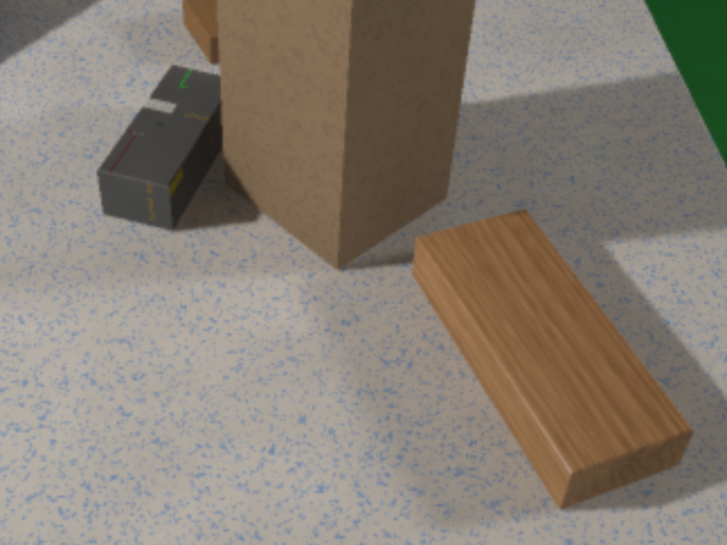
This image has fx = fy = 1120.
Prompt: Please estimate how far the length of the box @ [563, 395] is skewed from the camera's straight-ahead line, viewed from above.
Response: 27 deg.

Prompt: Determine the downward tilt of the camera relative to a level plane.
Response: 46 deg.

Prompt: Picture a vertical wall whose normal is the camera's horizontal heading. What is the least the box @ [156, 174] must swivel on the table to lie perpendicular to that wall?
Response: 12 deg.

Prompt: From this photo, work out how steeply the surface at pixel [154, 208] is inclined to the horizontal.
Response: 90 deg.

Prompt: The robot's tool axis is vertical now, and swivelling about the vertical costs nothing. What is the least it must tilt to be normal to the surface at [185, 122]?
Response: 0 deg.

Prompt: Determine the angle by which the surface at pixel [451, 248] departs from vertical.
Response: 90 deg.

